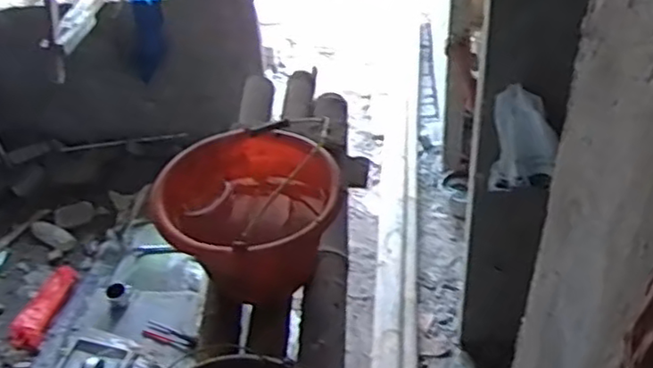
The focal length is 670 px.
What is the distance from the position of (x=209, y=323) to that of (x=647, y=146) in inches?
30.29

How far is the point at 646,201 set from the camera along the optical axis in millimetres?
674

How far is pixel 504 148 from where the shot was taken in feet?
7.310

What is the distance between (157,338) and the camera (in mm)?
2149

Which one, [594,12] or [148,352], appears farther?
[148,352]

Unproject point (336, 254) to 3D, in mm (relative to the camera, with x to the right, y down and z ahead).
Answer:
(18, 126, 1206)

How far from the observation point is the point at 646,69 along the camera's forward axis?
675mm

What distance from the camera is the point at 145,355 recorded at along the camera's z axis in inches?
81.02

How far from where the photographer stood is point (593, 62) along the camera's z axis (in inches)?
33.32

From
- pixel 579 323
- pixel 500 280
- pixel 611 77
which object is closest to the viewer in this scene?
pixel 611 77

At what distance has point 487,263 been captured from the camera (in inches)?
105.55

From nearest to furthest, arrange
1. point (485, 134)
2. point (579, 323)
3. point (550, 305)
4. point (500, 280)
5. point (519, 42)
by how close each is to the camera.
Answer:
point (579, 323), point (550, 305), point (519, 42), point (485, 134), point (500, 280)

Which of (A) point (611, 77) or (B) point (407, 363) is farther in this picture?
(B) point (407, 363)

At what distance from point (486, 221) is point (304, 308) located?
61.74 inches

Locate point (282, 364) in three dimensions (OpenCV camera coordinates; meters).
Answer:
(-0.056, 0.230, 0.855)

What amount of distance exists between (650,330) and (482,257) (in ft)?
7.434

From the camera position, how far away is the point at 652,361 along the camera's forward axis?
0.442m

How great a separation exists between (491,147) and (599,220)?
144.5 cm

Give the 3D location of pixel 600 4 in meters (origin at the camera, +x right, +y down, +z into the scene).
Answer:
(0.333, -0.217, 0.816)

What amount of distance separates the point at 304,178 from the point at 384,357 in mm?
1885

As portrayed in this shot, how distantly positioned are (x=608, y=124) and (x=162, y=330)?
177.2 centimetres

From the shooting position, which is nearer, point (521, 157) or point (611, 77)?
point (611, 77)

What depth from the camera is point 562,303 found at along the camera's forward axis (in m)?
1.033
